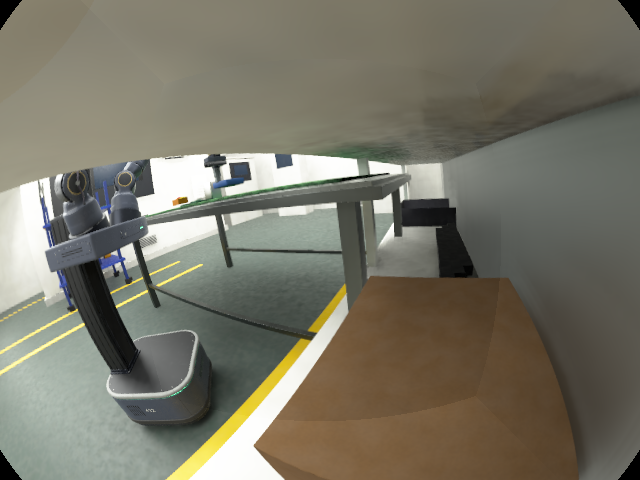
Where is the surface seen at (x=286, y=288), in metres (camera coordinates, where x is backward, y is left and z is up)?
(-1.966, 0.292, -0.423)

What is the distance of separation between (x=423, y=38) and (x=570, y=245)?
0.37 meters

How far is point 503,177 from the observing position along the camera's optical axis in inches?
20.34

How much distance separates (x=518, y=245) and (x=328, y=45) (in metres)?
0.61

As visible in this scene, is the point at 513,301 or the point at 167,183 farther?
the point at 167,183

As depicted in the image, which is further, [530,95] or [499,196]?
[499,196]

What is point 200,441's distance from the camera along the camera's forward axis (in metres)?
0.59

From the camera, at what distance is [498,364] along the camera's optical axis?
0.23 meters

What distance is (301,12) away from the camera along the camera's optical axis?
0.224ft

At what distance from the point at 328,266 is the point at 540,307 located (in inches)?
81.88

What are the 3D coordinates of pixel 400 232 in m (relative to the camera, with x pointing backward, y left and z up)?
(-1.679, -0.611, 0.057)

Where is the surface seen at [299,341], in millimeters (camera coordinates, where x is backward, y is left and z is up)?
(-1239, 118, -585)

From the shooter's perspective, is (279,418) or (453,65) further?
(279,418)

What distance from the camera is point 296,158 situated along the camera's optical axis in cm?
582.6

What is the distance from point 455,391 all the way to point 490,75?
35.0 cm

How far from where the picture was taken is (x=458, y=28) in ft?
0.23

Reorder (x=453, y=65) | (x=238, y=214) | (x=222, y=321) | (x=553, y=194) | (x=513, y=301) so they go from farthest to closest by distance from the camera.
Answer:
(x=238, y=214) > (x=222, y=321) > (x=513, y=301) > (x=553, y=194) > (x=453, y=65)

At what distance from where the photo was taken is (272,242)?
364.9 cm

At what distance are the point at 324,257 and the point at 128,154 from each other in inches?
96.57

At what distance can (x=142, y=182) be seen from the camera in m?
3.51

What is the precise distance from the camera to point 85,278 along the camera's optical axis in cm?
56.1

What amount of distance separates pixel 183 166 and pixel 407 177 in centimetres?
494.2

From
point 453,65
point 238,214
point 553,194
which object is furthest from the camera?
point 238,214
